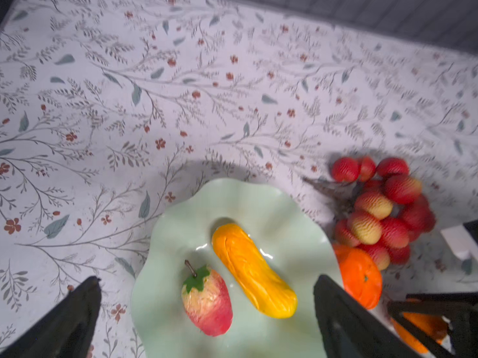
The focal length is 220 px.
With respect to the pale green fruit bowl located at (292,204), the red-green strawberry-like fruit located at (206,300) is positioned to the left in the frame.
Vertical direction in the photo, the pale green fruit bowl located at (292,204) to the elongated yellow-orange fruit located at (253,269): down.
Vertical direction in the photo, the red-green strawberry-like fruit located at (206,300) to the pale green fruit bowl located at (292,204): up.
